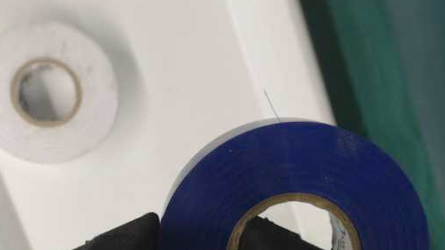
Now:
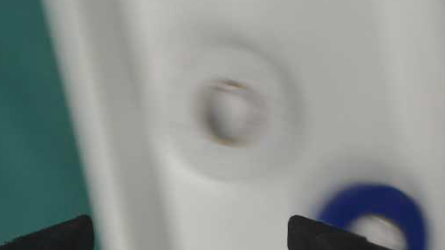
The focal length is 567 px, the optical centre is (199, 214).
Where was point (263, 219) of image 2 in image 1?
[121, 191]
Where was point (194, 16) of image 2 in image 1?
out of view
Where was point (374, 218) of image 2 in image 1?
hidden
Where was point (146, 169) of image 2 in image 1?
out of view
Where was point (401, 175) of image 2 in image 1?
[265, 115]
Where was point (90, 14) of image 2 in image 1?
out of view
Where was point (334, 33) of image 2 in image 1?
out of view
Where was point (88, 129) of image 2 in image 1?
out of view
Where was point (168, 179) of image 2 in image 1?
[7, 169]
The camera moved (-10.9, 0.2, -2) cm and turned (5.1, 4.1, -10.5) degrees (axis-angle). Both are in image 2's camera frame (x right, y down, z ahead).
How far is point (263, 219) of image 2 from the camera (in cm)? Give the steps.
Match in image 1: (121, 191)
Lens distortion: small
Without the rotation = (121, 191) rotated by (-5.1, -4.1, 10.5) degrees = (80, 224)
Parallax in x = 80 - 263 = -183 px
Pixels from centre = 80 - 199 = -119 px
Depth = (focal length * move right - pixels from centre * move ahead) / parallax = (567 * (-10.9) - (-119) * (-2)) / (-183) = (-6180.3 - 238) / (-183) = -6418.3 / (-183) = 35.1 cm
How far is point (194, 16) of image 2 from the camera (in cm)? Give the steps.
Match in image 1: out of view, so can't triangulate
Depth: about 32.8 cm
